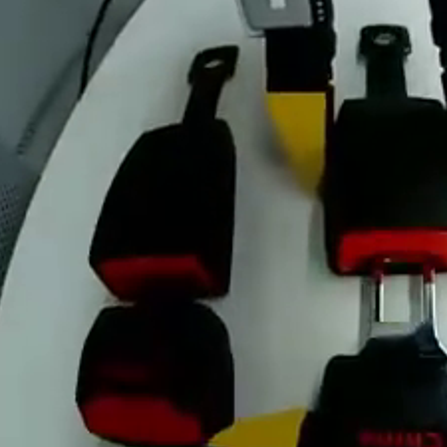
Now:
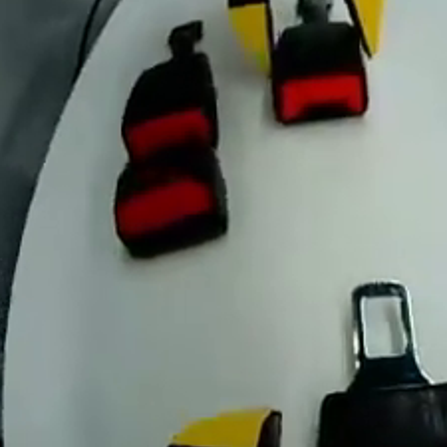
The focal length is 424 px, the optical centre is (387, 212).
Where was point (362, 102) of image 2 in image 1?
out of view
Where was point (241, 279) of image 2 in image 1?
out of view
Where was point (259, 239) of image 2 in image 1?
out of view
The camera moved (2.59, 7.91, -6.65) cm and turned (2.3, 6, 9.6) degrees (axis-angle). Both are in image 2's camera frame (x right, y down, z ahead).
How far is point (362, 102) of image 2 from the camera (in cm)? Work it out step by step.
Match in image 1: out of view, so can't triangulate
Estimated depth ~ 22.0 cm
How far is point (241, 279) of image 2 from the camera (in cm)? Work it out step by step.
Match in image 1: out of view, so can't triangulate
Estimated depth ~ 17.4 cm
